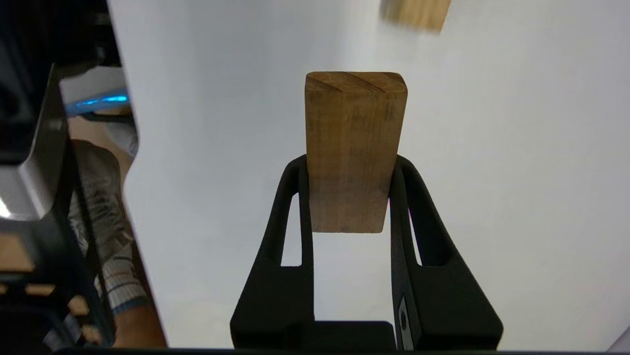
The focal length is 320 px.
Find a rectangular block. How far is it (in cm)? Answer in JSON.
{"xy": [355, 101], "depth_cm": 10.1}
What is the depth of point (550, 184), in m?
0.325
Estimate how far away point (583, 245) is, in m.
0.370
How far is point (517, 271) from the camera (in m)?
0.383
